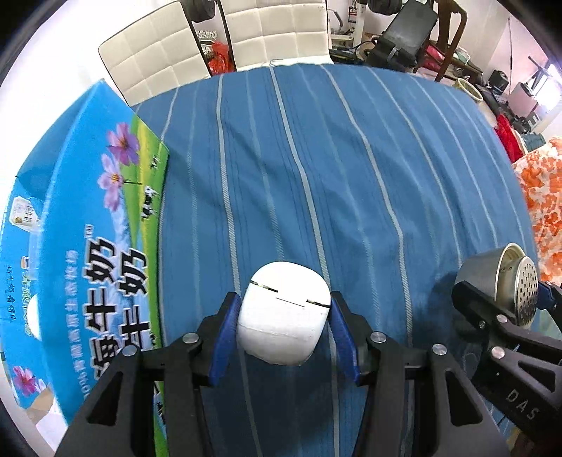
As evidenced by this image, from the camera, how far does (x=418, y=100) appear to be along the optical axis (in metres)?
0.200

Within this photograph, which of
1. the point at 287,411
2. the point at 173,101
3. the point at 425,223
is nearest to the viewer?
the point at 287,411

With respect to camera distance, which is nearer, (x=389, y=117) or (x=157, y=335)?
(x=157, y=335)

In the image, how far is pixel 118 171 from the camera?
119 mm

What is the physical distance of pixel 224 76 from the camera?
0.748ft

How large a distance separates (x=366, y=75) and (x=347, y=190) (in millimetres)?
193

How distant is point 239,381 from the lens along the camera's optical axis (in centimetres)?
14.4

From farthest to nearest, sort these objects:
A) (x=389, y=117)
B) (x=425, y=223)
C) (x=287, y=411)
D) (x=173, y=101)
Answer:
(x=173, y=101) → (x=389, y=117) → (x=425, y=223) → (x=287, y=411)

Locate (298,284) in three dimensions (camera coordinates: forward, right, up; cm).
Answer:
(10.6, 0.8, -2.3)

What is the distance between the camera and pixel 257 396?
0.140m

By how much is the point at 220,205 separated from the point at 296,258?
3.12 inches

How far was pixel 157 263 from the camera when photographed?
16.7cm

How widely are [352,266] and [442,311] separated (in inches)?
3.89

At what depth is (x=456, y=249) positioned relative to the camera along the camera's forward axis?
0.509 ft

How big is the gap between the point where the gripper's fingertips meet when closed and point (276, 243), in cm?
5.0

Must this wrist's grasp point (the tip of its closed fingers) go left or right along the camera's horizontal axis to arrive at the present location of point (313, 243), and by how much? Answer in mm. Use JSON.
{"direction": "right", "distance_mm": 25}

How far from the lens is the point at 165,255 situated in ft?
0.568

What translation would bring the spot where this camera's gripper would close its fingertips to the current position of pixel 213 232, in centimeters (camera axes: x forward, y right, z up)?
(4.4, -5.7, 4.0)

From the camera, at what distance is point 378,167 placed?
17.9 cm

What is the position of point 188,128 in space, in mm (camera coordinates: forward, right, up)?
(206, -107, 126)

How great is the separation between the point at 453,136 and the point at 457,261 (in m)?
0.164

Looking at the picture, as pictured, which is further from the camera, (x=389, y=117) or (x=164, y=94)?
(x=164, y=94)

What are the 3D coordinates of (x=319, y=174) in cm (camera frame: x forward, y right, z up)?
(18.0, 3.2, 5.6)

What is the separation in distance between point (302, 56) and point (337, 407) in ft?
3.392

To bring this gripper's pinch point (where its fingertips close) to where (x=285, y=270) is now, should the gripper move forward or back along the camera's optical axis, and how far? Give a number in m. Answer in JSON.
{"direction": "back", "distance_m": 0.020}

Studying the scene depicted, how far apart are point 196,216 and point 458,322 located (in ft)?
0.859

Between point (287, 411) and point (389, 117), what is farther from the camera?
point (389, 117)
